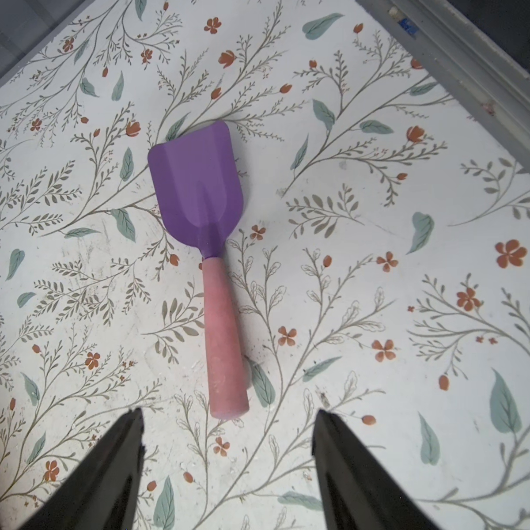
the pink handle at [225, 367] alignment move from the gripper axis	0.01 metres left, 0.06 metres down
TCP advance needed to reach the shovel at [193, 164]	0.18 metres
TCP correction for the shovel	0.03 metres left, 0.04 metres up
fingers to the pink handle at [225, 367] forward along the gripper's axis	0.08 metres
